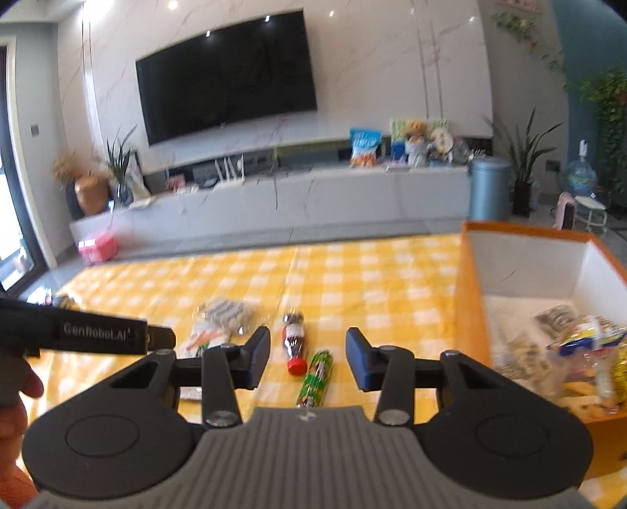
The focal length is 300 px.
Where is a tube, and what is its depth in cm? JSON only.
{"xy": [316, 378], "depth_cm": 28.0}
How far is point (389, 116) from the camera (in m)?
1.63
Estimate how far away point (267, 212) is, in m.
1.75
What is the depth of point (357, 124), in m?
1.68
